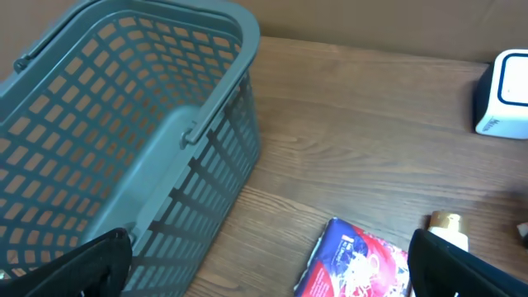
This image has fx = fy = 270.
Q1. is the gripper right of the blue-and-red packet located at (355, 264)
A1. nope

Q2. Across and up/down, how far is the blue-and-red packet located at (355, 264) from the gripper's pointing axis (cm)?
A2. 12.5 cm right; 23.3 cm down

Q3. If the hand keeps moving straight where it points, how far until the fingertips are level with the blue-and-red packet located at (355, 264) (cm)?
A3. 19.0 cm

